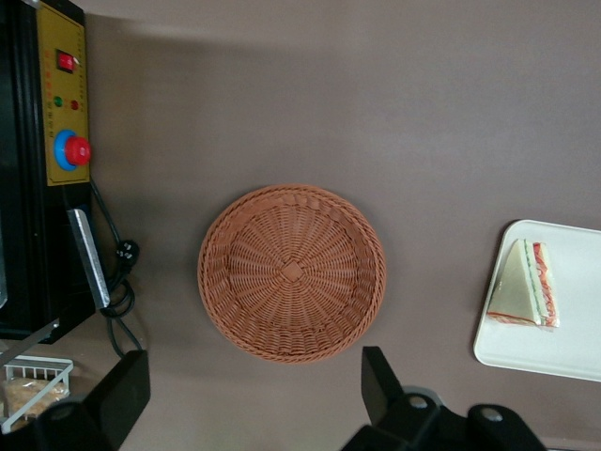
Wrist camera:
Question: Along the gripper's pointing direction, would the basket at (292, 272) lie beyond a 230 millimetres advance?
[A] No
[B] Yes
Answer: [B] Yes

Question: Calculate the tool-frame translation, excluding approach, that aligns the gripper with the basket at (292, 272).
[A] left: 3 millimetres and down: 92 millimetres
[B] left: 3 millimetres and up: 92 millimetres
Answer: [A] left: 3 millimetres and down: 92 millimetres

